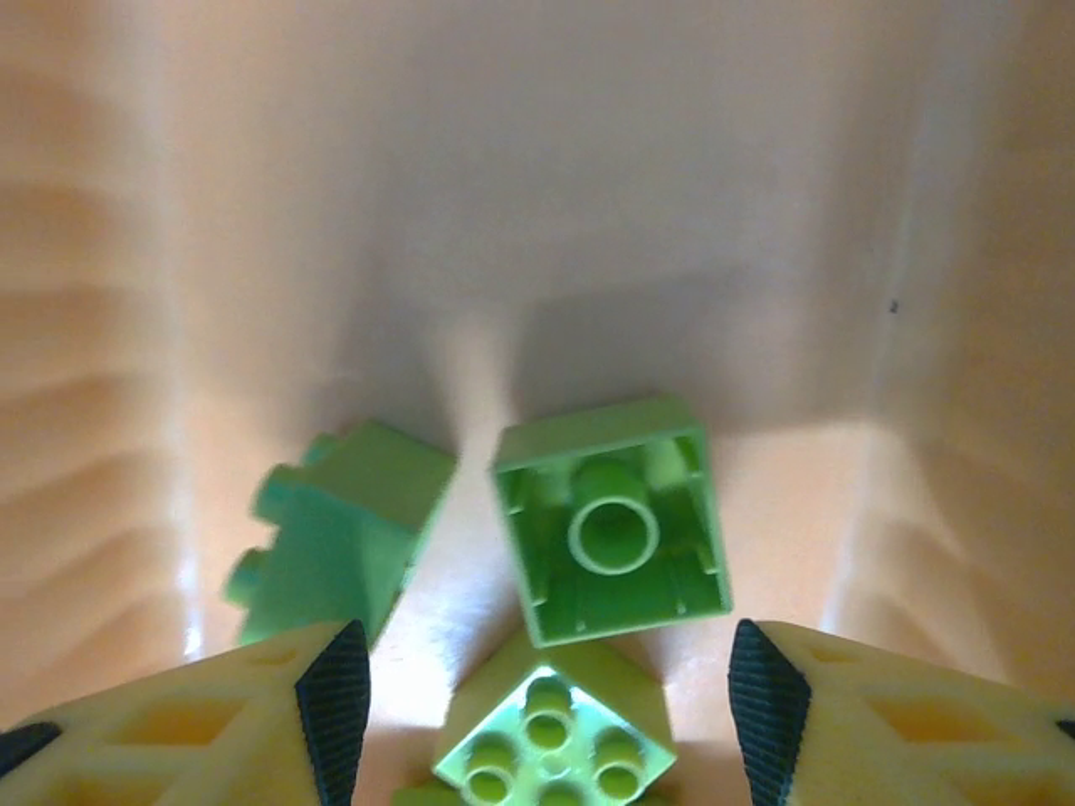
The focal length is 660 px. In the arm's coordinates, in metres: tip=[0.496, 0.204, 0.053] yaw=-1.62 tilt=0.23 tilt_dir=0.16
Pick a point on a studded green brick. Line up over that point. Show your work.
Studded green brick: pixel (546, 739)
Going straight down, the gripper lands at: (552, 611)
Gap right in the picture ~ -0.001 m
Gap up in the picture ~ -0.026 m
Picture right, in the arm's axes = (cos(yaw), sin(yaw)) = (cos(-1.62), sin(-1.62)) = (-0.049, -0.999)
Picture up, in the arm's axes = (-sin(yaw), cos(yaw)) = (0.999, -0.049)
Move = gap right * picture right + gap up * picture up = -0.001 * (-0.049, -0.999) + (-0.026) * (0.999, -0.049) = (-0.026, 0.002) m
Target = tip + move = (0.496, 0.204) + (-0.026, 0.002) = (0.470, 0.206) m
Distance to move = sqrt((-0.026)**2 + 0.002**2) = 0.026 m
Lined up to begin with (within 0.02 m)? 0.026 >= 0.02, so no
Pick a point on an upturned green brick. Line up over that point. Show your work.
Upturned green brick: pixel (613, 538)
Going straight down, the gripper lands at: (552, 611)
Gap right in the picture ~ 0.010 m
Gap up in the picture ~ 0.011 m
Picture right, in the arm's axes = (cos(yaw), sin(yaw)) = (cos(-1.62), sin(-1.62)) = (-0.049, -0.999)
Picture up, in the arm's axes = (-sin(yaw), cos(yaw)) = (0.999, -0.049)
Move = gap right * picture right + gap up * picture up = 0.010 * (-0.049, -0.999) + 0.011 * (0.999, -0.049) = (0.010, -0.011) m
Target = tip + move = (0.496, 0.204) + (0.010, -0.011) = (0.506, 0.193) m
Distance to move = sqrt(0.010**2 + (-0.011)**2) = 0.015 m
Lined up to begin with (within 0.02 m)? 0.015 < 0.02, so yes
